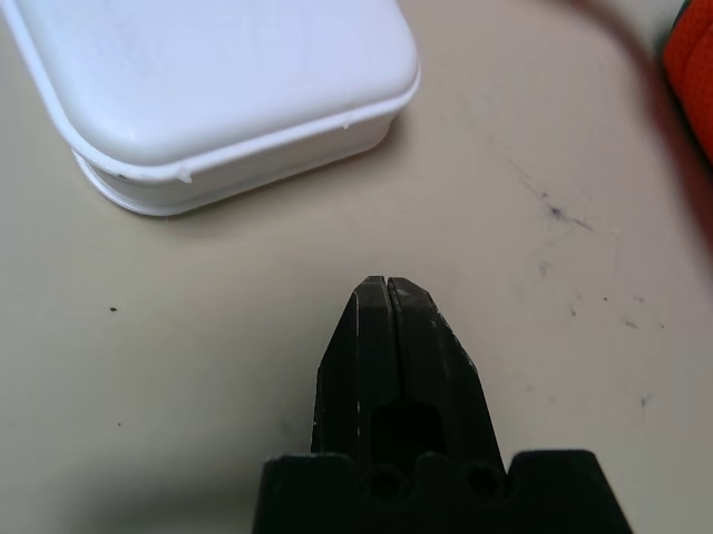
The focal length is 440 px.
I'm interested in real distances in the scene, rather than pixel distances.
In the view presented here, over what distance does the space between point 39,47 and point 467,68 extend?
6.13 inches

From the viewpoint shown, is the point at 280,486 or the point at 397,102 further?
the point at 397,102

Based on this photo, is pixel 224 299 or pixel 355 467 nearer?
pixel 355 467

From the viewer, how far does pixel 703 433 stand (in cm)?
18.0

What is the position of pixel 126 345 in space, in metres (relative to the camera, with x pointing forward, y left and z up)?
(0.131, 0.067, -0.024)

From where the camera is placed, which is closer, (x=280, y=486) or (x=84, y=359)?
(x=280, y=486)

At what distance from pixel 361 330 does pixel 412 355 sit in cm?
1.3

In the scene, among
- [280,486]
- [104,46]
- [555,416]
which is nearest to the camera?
[280,486]

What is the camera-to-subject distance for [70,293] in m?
0.131

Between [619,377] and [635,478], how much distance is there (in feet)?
0.124

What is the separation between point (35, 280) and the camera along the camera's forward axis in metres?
0.129

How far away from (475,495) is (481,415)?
20mm

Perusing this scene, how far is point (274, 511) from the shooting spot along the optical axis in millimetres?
58

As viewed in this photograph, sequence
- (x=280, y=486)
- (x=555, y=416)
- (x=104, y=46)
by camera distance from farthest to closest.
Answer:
(x=555, y=416) → (x=104, y=46) → (x=280, y=486)

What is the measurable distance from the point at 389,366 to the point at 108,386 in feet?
0.294

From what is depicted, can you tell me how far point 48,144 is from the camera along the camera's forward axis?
0.140 metres

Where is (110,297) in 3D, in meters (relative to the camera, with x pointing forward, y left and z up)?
(0.133, 0.073, -0.010)

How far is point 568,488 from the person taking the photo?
6.1cm

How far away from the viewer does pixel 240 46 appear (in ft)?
0.380

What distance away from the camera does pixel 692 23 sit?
7.56 inches

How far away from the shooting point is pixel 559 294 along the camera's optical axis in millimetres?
176

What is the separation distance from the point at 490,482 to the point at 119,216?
0.426 ft

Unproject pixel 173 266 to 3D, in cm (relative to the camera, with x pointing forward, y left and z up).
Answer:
(14.0, 5.7, -0.1)
